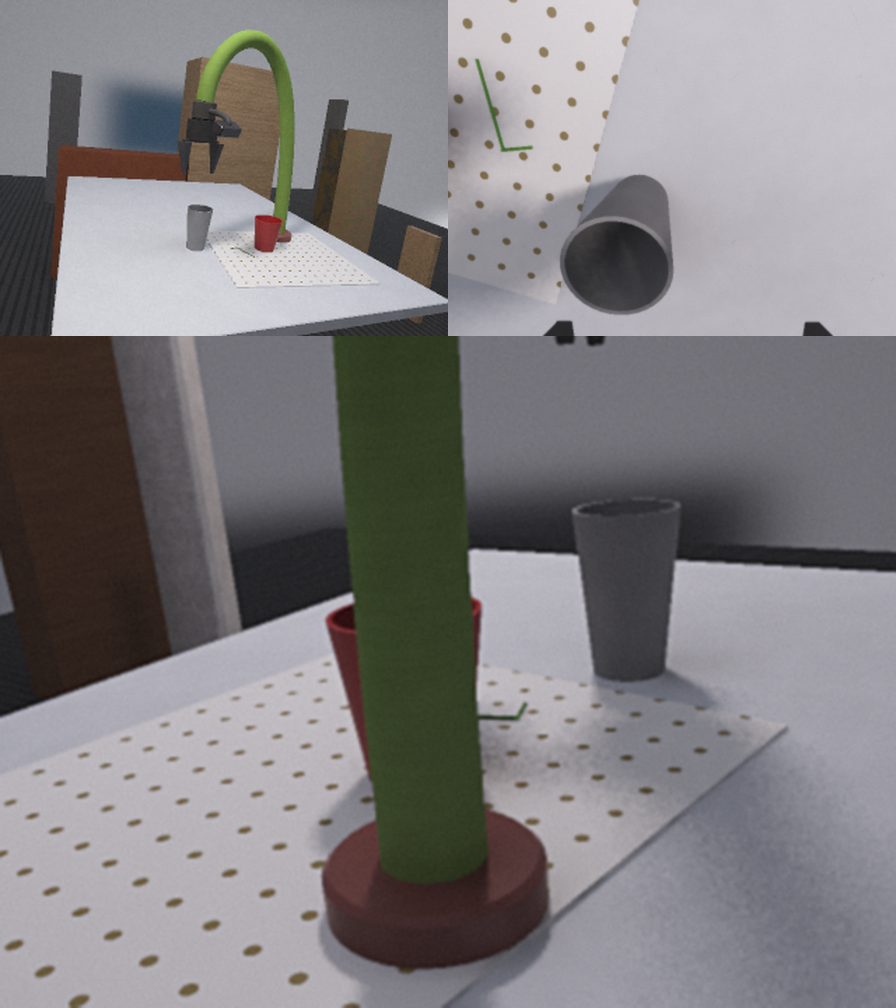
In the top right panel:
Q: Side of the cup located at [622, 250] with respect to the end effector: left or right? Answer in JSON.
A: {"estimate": "left"}
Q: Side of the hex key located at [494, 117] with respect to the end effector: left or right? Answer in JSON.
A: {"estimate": "left"}
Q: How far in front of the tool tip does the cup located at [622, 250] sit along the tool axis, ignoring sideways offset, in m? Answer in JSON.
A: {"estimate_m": 0.166}
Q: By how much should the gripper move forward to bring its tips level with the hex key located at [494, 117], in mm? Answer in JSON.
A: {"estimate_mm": 211}
